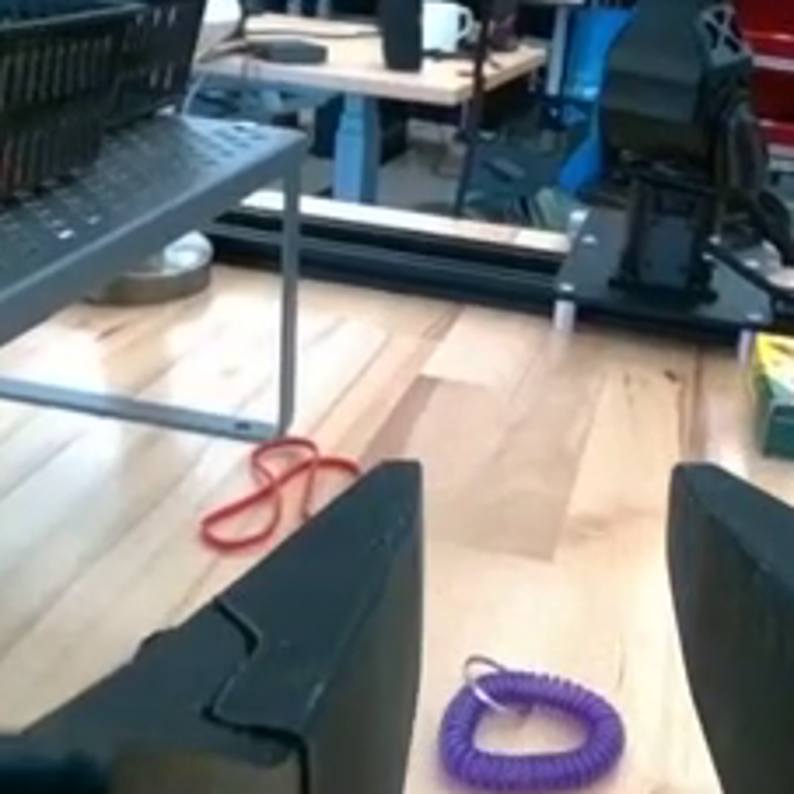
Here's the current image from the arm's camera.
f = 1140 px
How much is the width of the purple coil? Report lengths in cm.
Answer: Approx. 5.3 centimetres
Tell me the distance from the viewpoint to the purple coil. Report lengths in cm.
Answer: Approx. 31.6 centimetres
